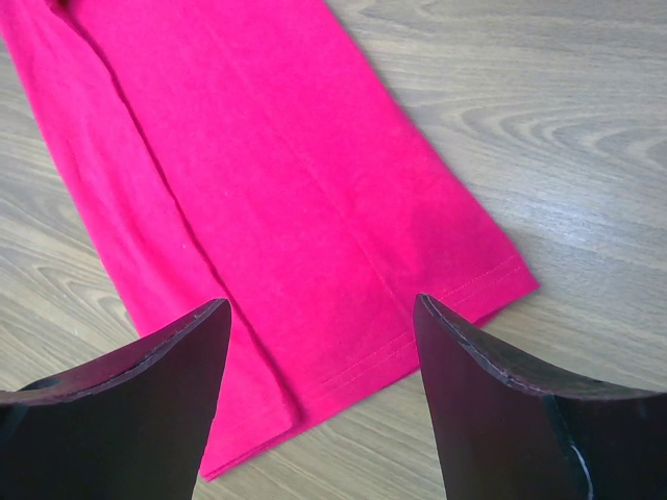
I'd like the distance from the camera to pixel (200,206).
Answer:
30.9 cm
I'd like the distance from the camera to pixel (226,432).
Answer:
30.6 cm
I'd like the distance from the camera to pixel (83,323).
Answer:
37.9 cm
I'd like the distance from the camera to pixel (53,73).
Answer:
37.8 cm
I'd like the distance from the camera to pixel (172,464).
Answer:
9.6 cm
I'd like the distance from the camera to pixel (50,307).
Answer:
39.8 cm
